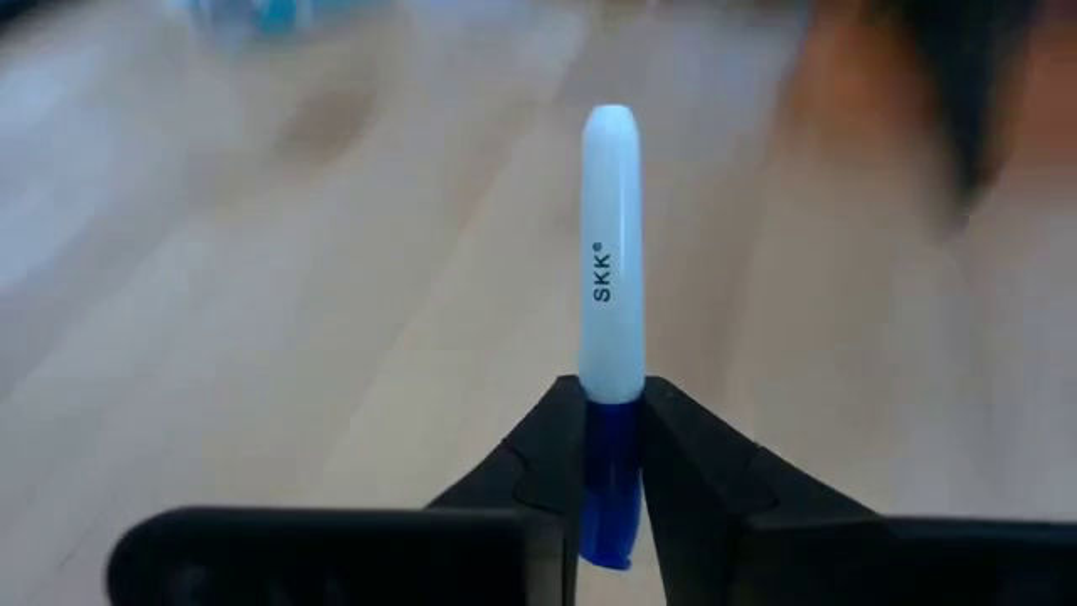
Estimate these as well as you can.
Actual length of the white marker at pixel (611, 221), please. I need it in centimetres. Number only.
5.4
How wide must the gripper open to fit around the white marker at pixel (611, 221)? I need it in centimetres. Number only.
1.1
